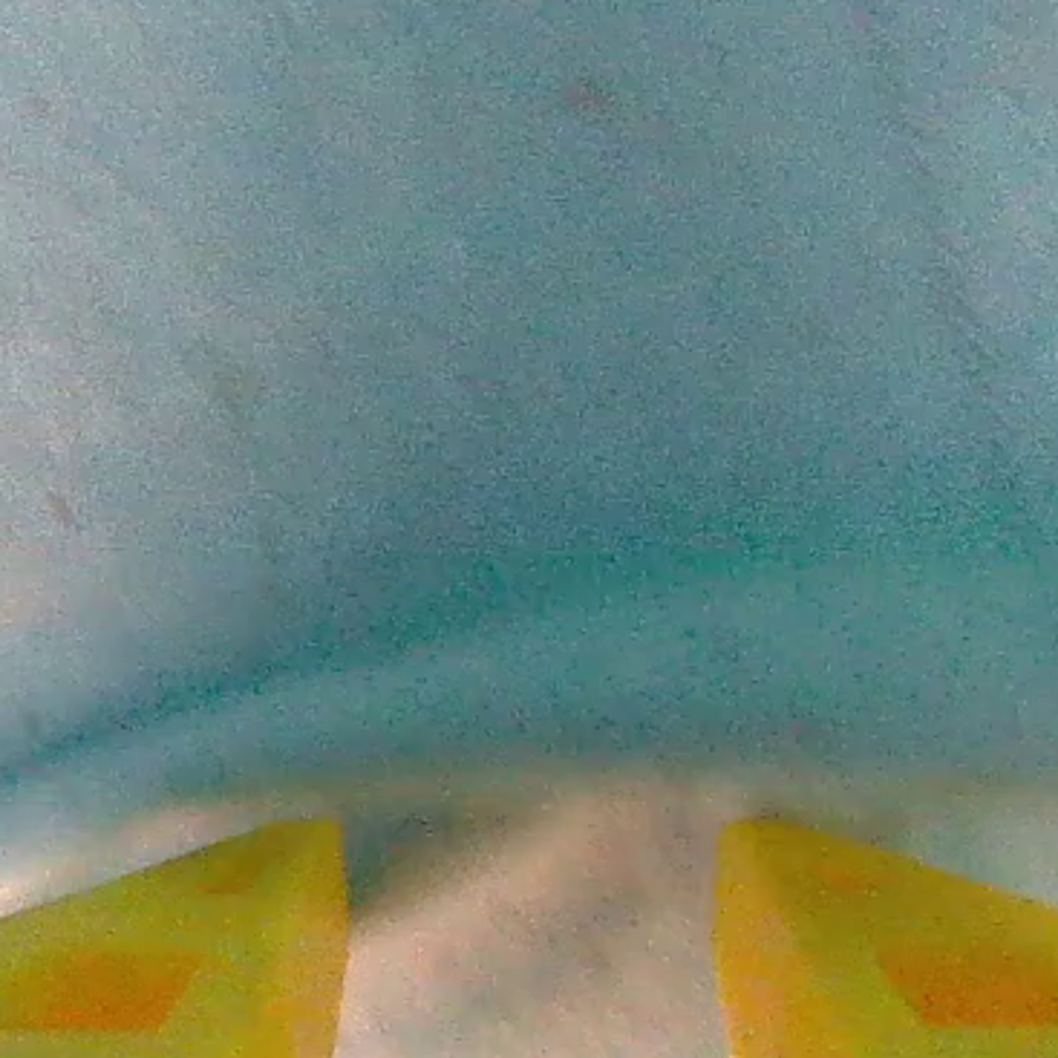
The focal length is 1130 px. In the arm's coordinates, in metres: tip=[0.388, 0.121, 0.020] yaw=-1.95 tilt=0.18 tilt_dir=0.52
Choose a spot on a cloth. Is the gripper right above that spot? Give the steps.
Cloth: pixel (451, 185)
Going straight down, the gripper lands at: (539, 816)
Offset right in the image ≈ -0.006 m
Offset up in the image ≈ 0.055 m
Image right, in the arm's axes = (cos(yaw), sin(yaw)) = (cos(-1.95), sin(-1.95)) = (-0.370, -0.929)
Image up, in the arm's axes = (-sin(yaw), cos(yaw)) = (0.929, -0.370)
Move = offset right × image right + offset up × image up = -0.006 × (-0.370, -0.929) + 0.055 × (0.929, -0.370) = (0.053, -0.015) m
Goal = tip + move = (0.388, 0.121) + (0.053, -0.015) = (0.441, 0.106) m
Distance to move = √(0.053² + (-0.015)²) = 0.055 m
Lined up (within 0.02 m)? 0.055 ≥ 0.02, so no
